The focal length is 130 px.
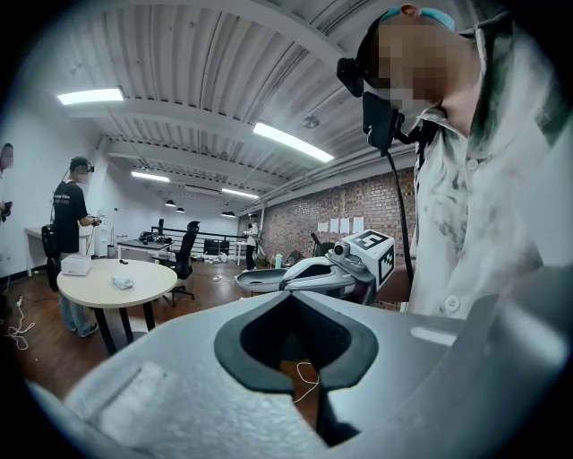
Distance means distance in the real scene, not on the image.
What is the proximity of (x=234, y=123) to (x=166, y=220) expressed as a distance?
477.0cm

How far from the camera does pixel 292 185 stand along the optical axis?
11.741 feet

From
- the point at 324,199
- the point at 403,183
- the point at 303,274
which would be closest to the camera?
the point at 303,274

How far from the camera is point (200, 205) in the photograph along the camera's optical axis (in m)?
4.671

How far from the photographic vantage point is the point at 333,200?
2.836 metres

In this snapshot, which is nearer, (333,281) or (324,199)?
(333,281)

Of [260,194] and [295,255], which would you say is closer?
[295,255]

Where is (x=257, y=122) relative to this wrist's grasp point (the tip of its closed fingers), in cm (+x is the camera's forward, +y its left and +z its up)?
(112.8, 33.7, 120.3)

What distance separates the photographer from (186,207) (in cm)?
443.7

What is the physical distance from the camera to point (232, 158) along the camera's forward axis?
310.1 cm

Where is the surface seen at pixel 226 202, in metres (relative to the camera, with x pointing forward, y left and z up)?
(4.950, 2.356, 0.994)

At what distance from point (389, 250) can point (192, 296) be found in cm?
264.4

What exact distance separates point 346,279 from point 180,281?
10.465 feet

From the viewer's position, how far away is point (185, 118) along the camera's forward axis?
1.381m

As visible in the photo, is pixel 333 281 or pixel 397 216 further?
pixel 397 216

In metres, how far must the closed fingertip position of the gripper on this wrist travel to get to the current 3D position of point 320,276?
0.091

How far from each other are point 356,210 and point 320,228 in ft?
3.115

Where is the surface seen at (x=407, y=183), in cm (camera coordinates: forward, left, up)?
(159.0, -181.4, 67.0)

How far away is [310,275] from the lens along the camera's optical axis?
0.214 m

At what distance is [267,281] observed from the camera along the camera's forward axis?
3.672ft

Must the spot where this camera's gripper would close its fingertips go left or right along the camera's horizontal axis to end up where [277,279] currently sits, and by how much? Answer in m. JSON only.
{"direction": "left", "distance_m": 0.094}

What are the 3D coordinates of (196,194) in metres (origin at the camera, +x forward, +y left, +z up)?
(4.527, 3.480, 1.286)

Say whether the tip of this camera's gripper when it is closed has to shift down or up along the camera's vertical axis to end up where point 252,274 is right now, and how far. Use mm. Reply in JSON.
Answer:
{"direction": "down", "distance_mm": 347}

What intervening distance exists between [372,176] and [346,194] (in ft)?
1.996

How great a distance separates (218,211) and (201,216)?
664mm

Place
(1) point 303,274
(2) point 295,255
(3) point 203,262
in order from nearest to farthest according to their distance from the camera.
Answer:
1. (1) point 303,274
2. (2) point 295,255
3. (3) point 203,262

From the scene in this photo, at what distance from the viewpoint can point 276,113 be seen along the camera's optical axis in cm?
167.5
